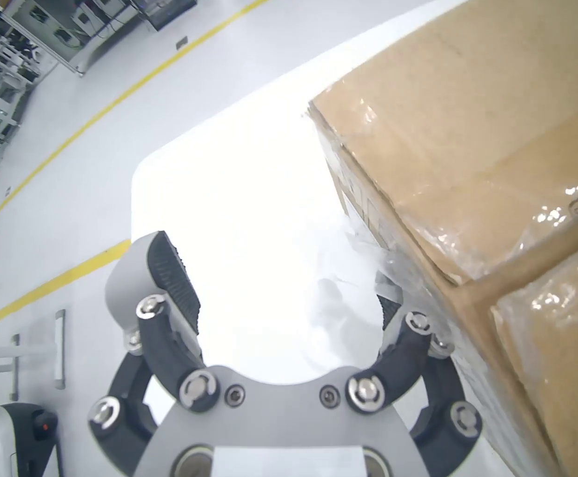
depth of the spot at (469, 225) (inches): 3.4
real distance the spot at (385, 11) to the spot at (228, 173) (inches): 60.5
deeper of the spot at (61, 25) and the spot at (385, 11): spot at (61, 25)
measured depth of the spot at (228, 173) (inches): 14.2
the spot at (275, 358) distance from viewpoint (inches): 10.1
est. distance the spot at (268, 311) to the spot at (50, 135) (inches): 140.8
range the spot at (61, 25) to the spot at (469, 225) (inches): 151.5
